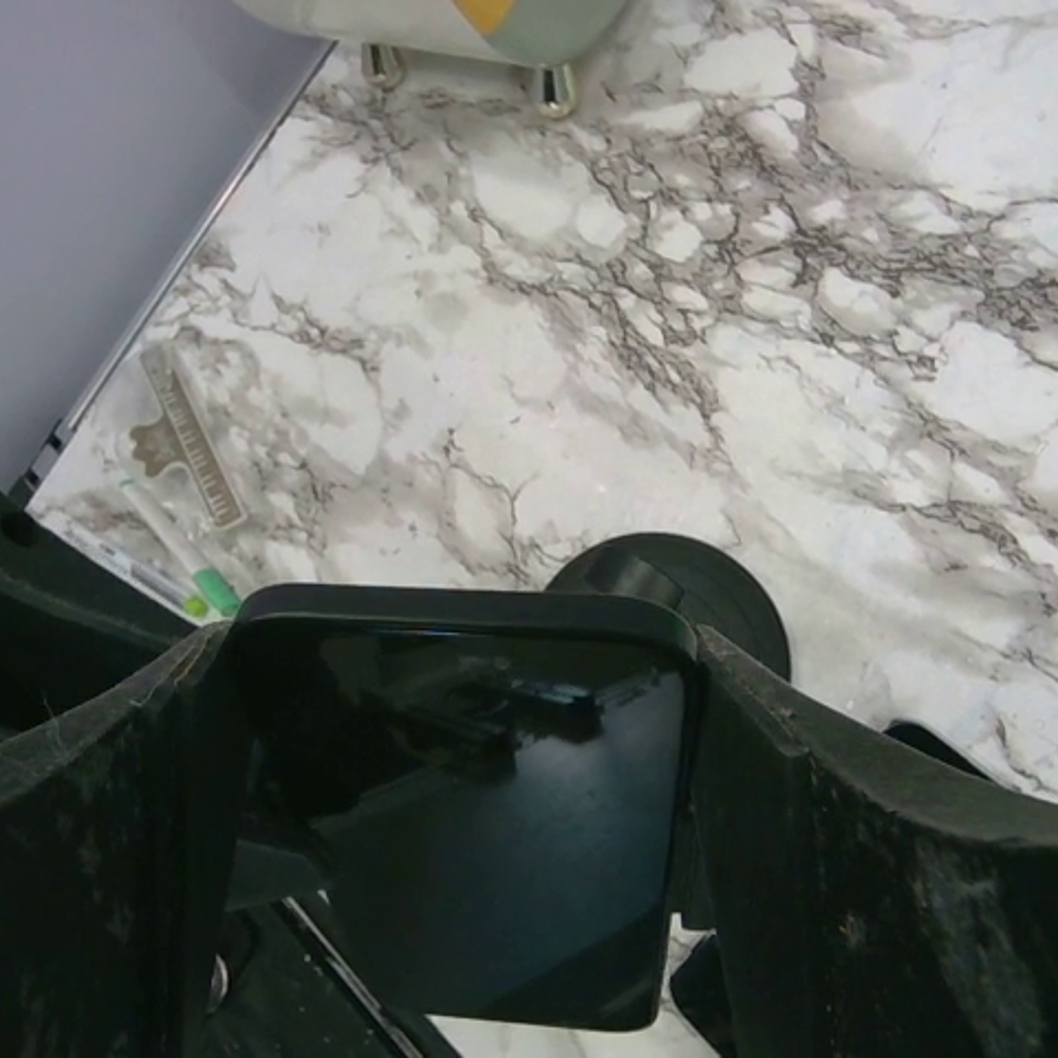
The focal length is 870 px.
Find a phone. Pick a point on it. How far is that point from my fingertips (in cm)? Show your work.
Where the fingertips would meet: at (466, 648), depth: about 14.9 cm
Phone: at (481, 748), depth: about 13.1 cm
Forward = object depth - fingertip depth = 13.1 - 14.9 = -1.8 cm
Right of the fingertips: about 0.3 cm
Down from the fingertips: about 1.3 cm
Straight-line distance = sqrt(forward^2 + right^2 + down^2) = sqrt((-1.8)^2 + 0.3^2 + 1.3^2) = 2.2 cm
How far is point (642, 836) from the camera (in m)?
0.14
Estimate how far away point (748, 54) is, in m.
0.43
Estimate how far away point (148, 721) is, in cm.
10.0
